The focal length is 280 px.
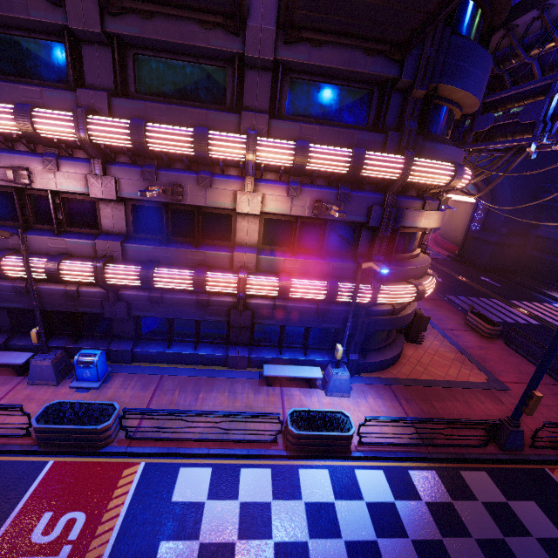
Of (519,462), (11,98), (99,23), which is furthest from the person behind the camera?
(519,462)

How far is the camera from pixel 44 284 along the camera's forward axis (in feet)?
35.5

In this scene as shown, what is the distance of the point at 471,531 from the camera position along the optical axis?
304 inches

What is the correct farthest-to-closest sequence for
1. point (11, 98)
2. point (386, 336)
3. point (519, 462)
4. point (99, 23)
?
point (386, 336) → point (519, 462) → point (11, 98) → point (99, 23)

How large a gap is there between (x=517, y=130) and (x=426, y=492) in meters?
15.1

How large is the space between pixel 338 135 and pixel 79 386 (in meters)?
13.1

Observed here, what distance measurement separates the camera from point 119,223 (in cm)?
1052

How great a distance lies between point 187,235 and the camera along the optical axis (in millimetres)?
11133

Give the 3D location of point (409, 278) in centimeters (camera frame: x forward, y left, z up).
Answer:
(1198, -560, 2)

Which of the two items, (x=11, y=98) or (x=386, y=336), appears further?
(x=386, y=336)

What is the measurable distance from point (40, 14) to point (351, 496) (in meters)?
16.6

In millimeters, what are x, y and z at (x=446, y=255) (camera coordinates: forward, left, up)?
(41188, -24777, 3540)

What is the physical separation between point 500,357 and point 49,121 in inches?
900

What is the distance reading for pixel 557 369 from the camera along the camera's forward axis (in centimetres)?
1589

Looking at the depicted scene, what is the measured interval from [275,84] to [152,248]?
23.7ft

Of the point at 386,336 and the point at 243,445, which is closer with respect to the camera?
the point at 243,445

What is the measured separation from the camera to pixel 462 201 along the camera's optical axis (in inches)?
1656

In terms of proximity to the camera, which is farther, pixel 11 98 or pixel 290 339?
pixel 290 339

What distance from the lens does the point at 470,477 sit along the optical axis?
9203 mm

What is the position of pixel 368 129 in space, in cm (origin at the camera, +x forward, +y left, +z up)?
(1001, -321, 536)

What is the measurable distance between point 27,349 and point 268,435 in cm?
1075

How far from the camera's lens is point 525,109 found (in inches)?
461

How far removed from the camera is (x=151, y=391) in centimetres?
1088
